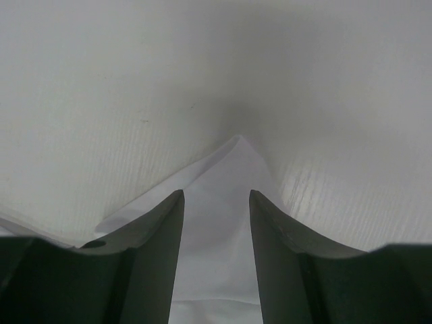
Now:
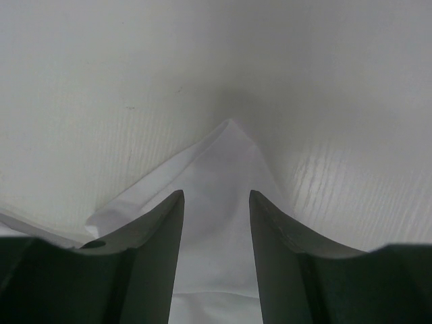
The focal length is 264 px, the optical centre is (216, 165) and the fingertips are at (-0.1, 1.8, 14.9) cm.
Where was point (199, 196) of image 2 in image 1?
[208, 207]
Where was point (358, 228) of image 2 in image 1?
[353, 238]
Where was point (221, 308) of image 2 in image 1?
[224, 314]
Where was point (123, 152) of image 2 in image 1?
[135, 162]
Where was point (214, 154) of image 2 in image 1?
[223, 167]
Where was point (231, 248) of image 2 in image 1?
[236, 256]
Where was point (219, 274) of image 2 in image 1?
[224, 282]
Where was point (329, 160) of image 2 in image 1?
[329, 175]
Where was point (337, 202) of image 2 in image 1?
[335, 214]
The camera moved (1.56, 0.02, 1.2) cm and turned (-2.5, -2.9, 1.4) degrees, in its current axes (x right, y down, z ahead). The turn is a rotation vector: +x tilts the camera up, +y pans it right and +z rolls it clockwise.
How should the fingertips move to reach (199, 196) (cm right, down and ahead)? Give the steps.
Match in image 1: (208, 207)
Lens distortion: small
Without the rotation = (208, 207) rotated by (2.5, 2.9, -1.4) degrees = (222, 195)
Parallax in x = 222 − 199 = 23 px
Pixels from centre = 222 − 216 = 6 px
Depth = (focal length × move right − pixels from centre × move ahead) / parallax = (264 × 1.56 − 6 × 1.2) / 23 = (411.84 − 7.2) / 23 = 404.64 / 23 = 17.6 cm
Right of the camera = (x − centre x) × depth / focal length = (199 − 216) × 17.6 / 264 = -1.1 cm
Down from the camera = (y − centre y) × depth / focal length = (196 − 165) × 17.6 / 264 = 2.1 cm
Offset = (right, down, depth) − fingertips = (-1.1, 2.1, 17.6) − (-0.1, 1.8, 14.9) = (-1.0, 0.3, 2.7) cm
If I closed now, would that point be between the fingertips? no
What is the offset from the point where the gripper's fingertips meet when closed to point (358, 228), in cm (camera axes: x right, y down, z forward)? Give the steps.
Match in image 1: (353, 238)
Lens distortion: small, but the point shifts too little to triangulate reliably
Depth ≈ 16.8 cm
Right of the camera = (x − centre x) × depth / focal length = (358 − 216) × 16.8 / 264 = 9.0 cm
Down from the camera = (y − centre y) × depth / focal length = (228 − 165) × 16.8 / 264 = 4.0 cm
Offset = (right, down, depth) − fingertips = (9.0, 4.0, 16.8) − (-0.1, 1.8, 14.9) = (9.1, 2.2, 1.9) cm
If I closed now, would that point be between the fingertips? no
